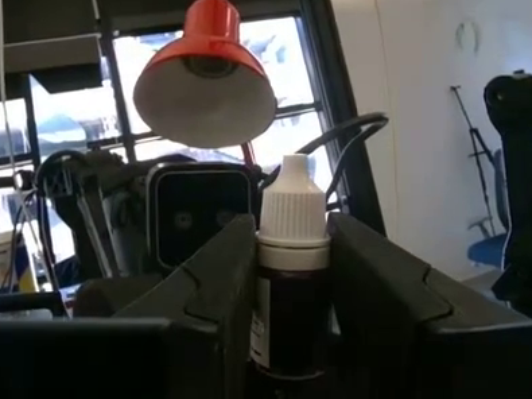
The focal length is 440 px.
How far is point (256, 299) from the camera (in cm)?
7.0
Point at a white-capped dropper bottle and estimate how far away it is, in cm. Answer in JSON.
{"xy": [292, 302], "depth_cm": 8.8}
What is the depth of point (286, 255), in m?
0.09
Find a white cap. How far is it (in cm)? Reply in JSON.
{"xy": [295, 201], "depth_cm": 9.2}
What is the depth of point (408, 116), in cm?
309.2
